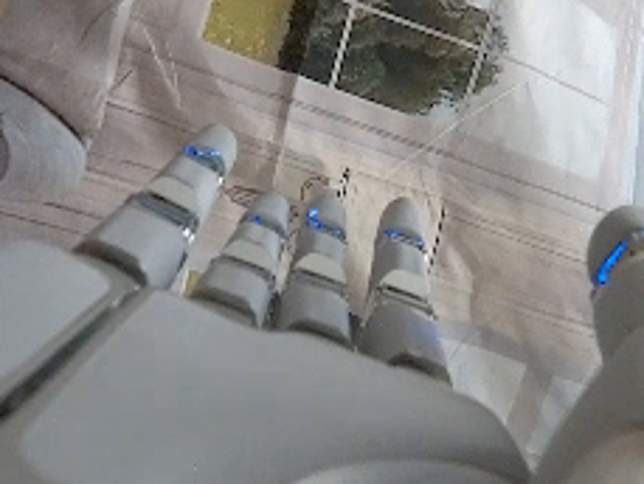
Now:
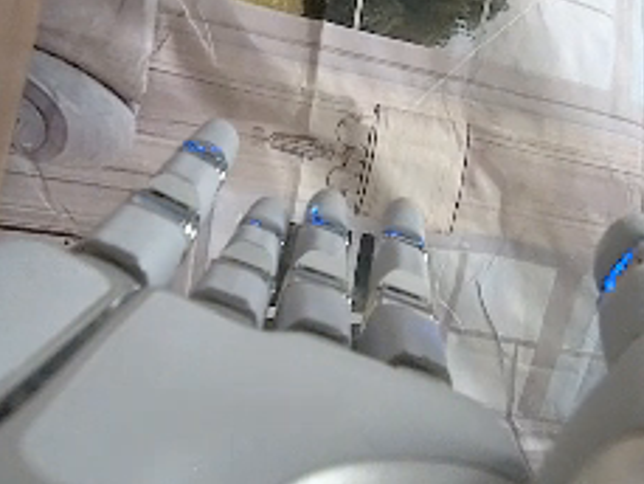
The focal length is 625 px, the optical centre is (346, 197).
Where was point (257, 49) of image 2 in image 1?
[224, 96]
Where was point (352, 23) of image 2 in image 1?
[329, 81]
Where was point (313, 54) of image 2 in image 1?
[284, 109]
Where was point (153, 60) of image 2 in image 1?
[112, 95]
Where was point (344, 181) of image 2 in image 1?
hidden
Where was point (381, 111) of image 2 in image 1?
[351, 176]
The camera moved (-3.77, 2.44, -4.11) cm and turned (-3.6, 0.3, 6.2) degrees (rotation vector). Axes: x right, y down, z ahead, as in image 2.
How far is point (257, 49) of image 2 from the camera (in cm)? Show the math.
In image 1: (224, 96)
Lens distortion: small, but non-square pixels can throw off triangulation
Depth: about 59.5 cm
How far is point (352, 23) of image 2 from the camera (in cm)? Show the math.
In image 1: (329, 81)
Lens distortion: small, but non-square pixels can throw off triangulation
Depth: about 61.2 cm
